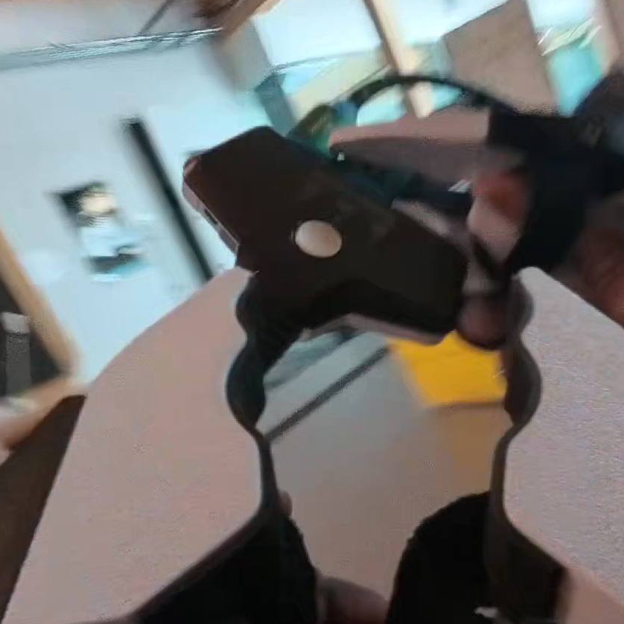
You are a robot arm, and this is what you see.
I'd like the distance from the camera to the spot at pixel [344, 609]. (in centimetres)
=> approx. 17.2 centimetres
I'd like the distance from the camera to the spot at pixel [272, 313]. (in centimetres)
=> approx. 15.2 centimetres
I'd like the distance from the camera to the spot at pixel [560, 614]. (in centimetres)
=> approx. 6.4 centimetres
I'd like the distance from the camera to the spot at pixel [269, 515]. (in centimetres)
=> approx. 7.3 centimetres
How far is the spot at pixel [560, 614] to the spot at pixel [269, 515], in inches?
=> approx. 1.4 inches
